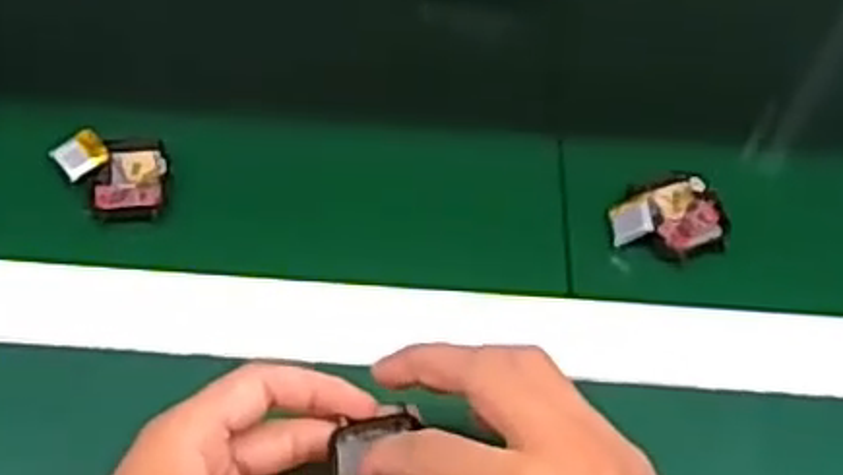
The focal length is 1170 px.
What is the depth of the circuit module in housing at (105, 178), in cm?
54.3
